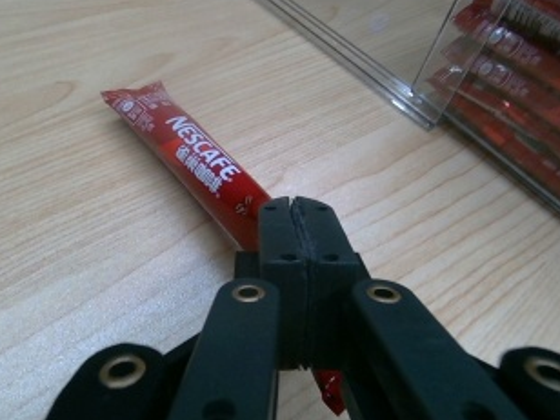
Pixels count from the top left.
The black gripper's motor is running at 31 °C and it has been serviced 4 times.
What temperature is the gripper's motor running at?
31 °C
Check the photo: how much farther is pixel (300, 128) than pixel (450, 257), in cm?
Approximately 2.8cm.
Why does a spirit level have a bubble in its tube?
The bubble moves to the centre of the tube when the surface is level.
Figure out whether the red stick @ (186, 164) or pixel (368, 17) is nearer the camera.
The red stick @ (186, 164) is in front.
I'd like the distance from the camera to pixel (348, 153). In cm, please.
It's about 17.2cm away.
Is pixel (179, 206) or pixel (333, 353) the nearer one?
Pixel (333, 353) is closer to the camera.
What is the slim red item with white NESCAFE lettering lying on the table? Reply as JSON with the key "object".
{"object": "instant coffee sachet"}
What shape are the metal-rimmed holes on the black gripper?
round, like rings
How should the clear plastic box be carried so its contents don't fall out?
keep it level
